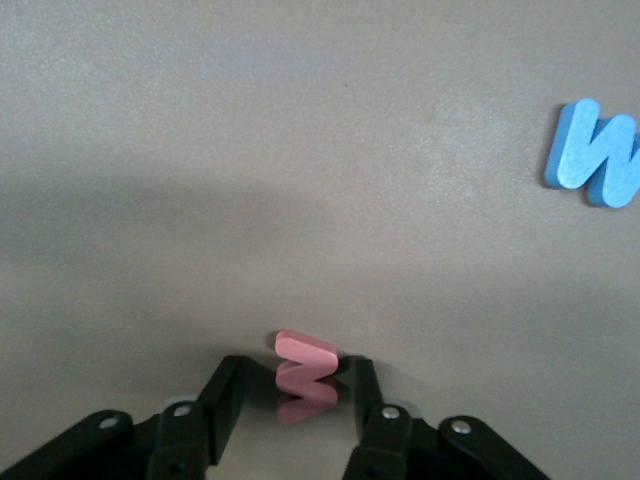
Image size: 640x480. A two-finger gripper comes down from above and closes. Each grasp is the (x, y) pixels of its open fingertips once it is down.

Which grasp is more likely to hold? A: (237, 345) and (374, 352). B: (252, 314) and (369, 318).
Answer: A

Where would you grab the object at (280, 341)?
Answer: [[250, 381], [362, 368]]

